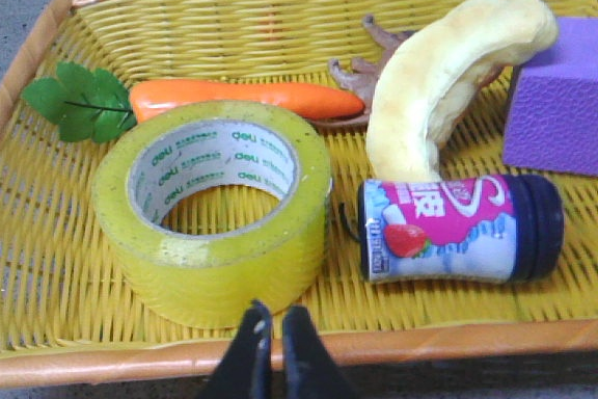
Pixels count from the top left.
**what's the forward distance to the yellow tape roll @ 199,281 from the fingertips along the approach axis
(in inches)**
about 3.4 inches

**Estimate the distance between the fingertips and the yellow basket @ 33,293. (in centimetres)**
about 16.4 centimetres

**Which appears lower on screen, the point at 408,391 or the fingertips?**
the point at 408,391

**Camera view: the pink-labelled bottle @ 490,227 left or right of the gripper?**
right

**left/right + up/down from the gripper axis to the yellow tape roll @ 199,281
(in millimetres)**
left: 28 millimetres; down: 31 millimetres

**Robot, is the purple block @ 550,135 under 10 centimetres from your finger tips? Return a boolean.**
false

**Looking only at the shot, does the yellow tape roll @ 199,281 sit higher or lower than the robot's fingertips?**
higher

